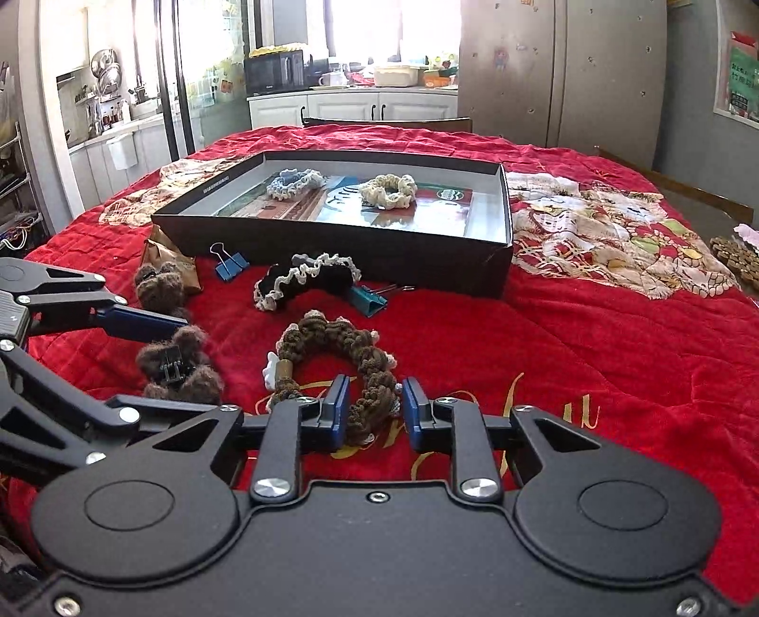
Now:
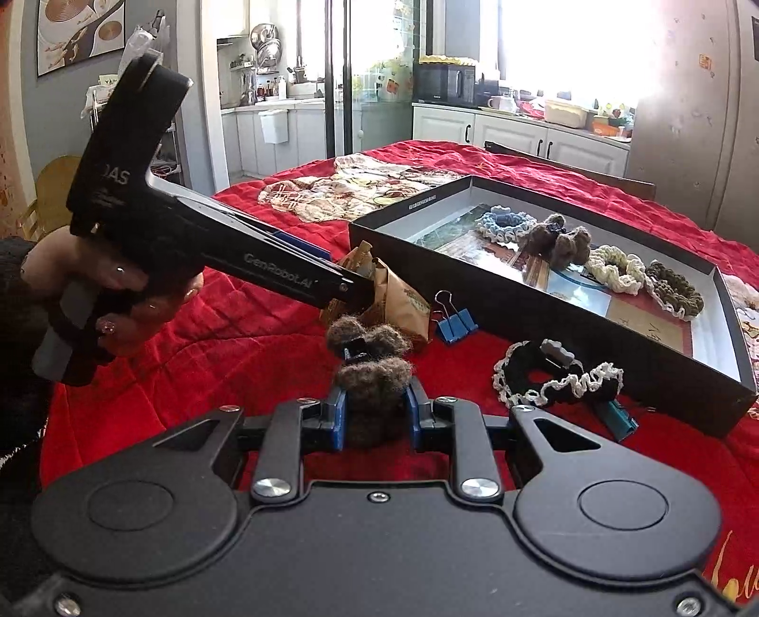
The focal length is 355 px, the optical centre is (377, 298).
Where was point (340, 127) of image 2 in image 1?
[181, 137]
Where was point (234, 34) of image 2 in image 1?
[76, 67]
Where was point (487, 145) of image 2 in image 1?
[305, 121]
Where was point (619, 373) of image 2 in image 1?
[347, 260]
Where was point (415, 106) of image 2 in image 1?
[250, 100]
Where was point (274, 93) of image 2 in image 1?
[119, 118]
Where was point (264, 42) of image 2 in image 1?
[104, 68]
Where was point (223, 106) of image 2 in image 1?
[72, 143]
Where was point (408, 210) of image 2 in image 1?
[203, 194]
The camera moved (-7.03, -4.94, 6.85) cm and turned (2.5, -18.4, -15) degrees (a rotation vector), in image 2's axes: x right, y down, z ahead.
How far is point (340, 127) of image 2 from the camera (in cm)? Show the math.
In image 1: (181, 137)
Lens distortion: too large to triangulate
Depth by eye ≈ 190.8 cm
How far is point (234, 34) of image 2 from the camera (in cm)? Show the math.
In image 1: (76, 67)
Lens distortion: too large to triangulate
Depth by eye ≈ 287.6 cm
